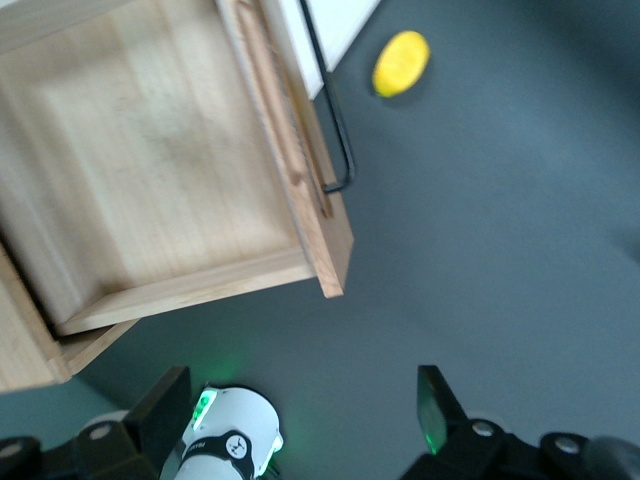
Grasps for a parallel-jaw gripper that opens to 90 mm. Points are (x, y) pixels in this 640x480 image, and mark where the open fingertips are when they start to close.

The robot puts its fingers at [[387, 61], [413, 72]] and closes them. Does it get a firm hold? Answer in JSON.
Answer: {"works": false, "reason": "too_narrow"}

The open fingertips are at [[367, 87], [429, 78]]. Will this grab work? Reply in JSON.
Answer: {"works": true}

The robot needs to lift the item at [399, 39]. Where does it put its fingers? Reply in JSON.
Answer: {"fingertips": [[375, 54], [425, 79]]}

